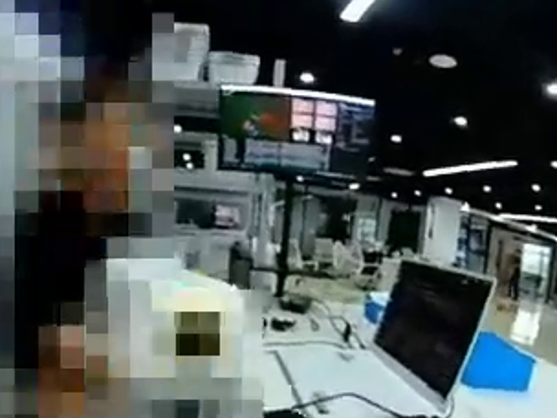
Query: Does the surface at (502, 389) appear closer to the camera than the surface at (328, 336) in this picture?
Result: yes
Query: Depth order question: does the surface at (189, 52) come after the surface at (273, 384) going away from the camera?
Result: yes
Query: Which object lies further away from the lens, the surface at (233, 154) or the surface at (286, 312)?
Result: the surface at (233, 154)
Query: What's the camera depth reading for the surface at (369, 395)?
Result: ~0.644 meters
